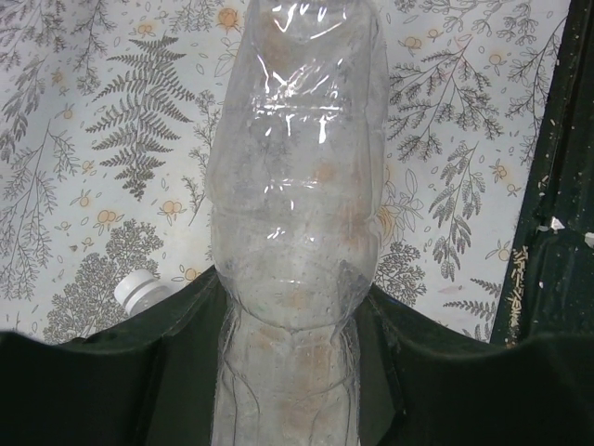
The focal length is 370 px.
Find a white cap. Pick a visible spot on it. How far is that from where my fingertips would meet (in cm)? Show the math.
Where the fingertips would meet: pixel (286, 270), depth ≈ 14.9 cm
White cap: pixel (139, 282), depth ≈ 25.4 cm
Ahead = object depth − fingertip depth = 25.4 − 14.9 = 10.5 cm
Right of the fingertips ≈ -10.4 cm
Down from the fingertips ≈ 2.2 cm
Distance = √(ahead² + right² + down²) = √(10.5² + (-10.4)² + 2.2²) = 14.9 cm
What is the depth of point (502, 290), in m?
0.265
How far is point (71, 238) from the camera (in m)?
0.314
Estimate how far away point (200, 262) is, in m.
0.296
